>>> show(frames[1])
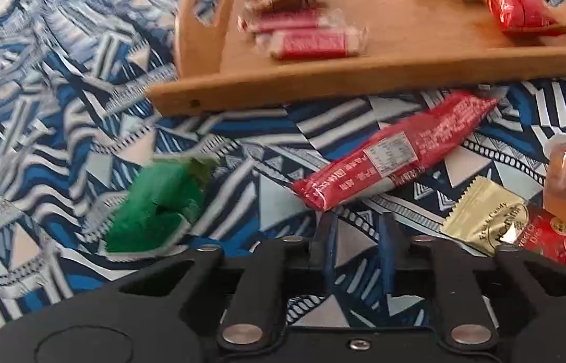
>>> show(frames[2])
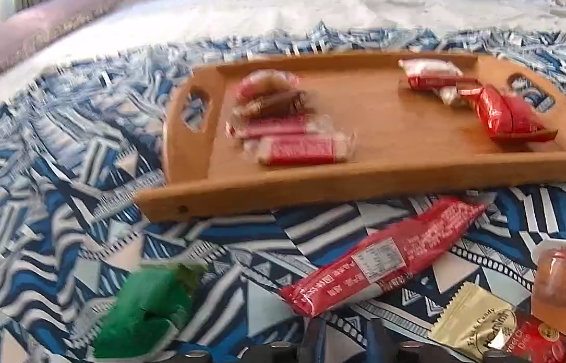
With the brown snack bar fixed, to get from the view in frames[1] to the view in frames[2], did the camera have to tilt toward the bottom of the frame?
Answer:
no
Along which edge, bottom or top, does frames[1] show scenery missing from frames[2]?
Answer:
bottom
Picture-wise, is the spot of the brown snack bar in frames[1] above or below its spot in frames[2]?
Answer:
above
